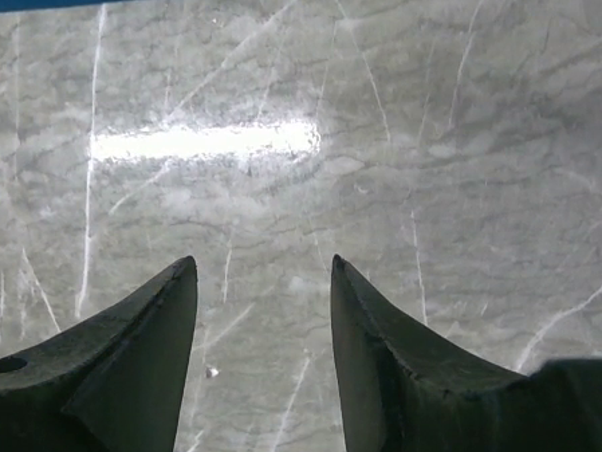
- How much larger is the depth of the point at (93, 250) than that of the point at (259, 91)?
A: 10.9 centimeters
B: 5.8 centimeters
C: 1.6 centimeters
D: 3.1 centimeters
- B: 5.8 centimeters
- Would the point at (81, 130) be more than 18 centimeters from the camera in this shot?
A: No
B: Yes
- B: Yes
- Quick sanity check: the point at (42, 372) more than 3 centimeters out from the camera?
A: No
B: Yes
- B: Yes
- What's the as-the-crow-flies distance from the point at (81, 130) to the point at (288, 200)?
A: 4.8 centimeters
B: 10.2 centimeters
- B: 10.2 centimeters
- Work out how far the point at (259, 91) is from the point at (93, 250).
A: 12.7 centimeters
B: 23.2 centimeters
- A: 12.7 centimeters
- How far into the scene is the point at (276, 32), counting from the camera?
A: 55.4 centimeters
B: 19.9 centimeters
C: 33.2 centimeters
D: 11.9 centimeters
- B: 19.9 centimeters
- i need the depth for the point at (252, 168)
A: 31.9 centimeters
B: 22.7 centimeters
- B: 22.7 centimeters
